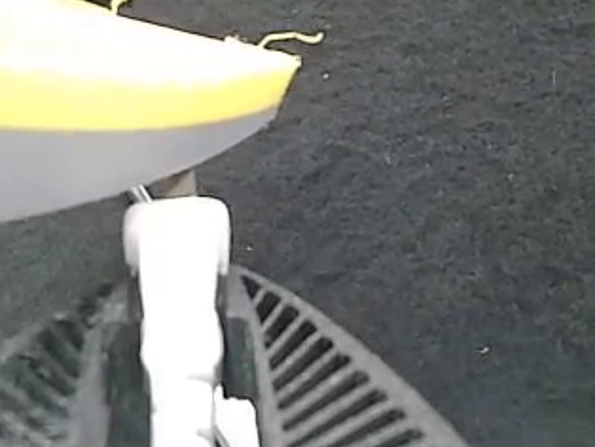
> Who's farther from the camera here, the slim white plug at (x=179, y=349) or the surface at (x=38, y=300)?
surface at (x=38, y=300)
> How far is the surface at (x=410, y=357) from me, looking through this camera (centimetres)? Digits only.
19.3
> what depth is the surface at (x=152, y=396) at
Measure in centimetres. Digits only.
11.8
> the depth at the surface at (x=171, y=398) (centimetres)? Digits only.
11.7
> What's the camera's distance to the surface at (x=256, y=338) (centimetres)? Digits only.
11.4
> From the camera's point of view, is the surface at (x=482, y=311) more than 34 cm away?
no
